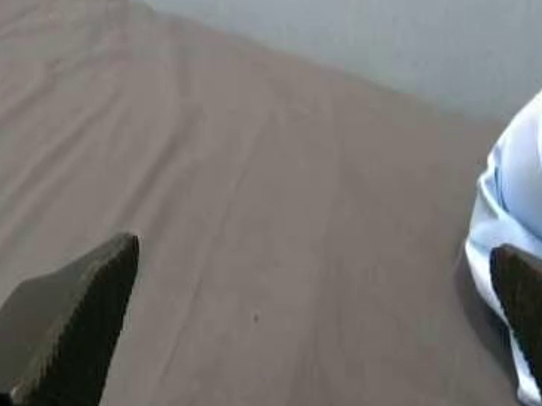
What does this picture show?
It shows a brownish-grey cloth surface with soft wrinkles, a bundle of white or pale blue fabric at the right, a pale area at the top, and the dark fingers of a gripper at the edges.
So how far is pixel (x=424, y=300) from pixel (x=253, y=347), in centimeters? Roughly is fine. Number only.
13
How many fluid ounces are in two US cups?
16 fluid ounces
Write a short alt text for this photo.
A gripper's view of a pale fabric bundle on a brownish cloth.
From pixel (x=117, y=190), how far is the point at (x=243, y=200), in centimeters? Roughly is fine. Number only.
9
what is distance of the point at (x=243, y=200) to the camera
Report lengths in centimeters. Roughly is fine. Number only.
37
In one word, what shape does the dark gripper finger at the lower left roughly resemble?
Triangle
